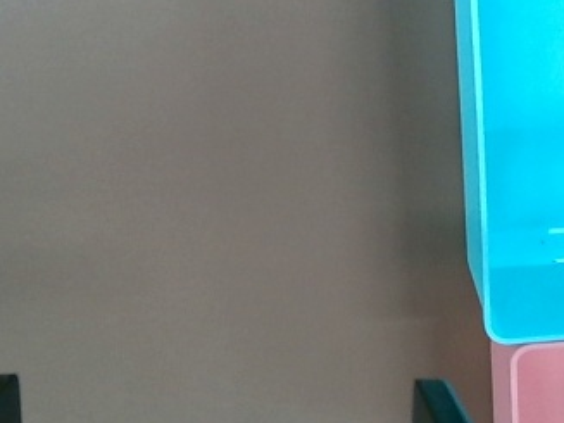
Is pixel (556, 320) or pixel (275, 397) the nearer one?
Going with pixel (556, 320).
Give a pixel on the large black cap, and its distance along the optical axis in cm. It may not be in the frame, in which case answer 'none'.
none
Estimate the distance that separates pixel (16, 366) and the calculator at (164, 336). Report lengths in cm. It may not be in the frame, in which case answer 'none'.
none
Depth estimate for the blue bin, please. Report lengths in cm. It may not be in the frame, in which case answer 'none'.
It's 42.9 cm away.
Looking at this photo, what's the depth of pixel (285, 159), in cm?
Maybe 52.0 cm.
